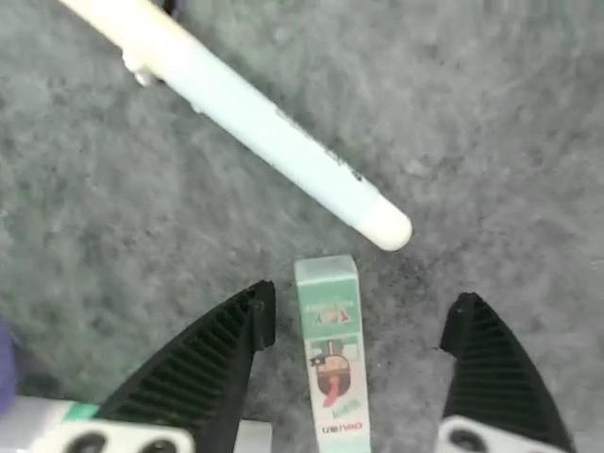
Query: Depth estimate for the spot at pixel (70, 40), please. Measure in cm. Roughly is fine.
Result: 10 centimeters.
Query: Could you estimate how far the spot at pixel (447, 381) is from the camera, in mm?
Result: 139 millimeters.
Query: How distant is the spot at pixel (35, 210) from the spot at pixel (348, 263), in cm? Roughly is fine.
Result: 9 centimeters.
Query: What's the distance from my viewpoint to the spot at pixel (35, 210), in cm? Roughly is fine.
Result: 12 centimeters.
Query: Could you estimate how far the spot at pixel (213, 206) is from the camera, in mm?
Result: 117 millimeters.
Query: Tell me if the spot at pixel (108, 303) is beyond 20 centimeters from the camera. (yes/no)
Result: No.
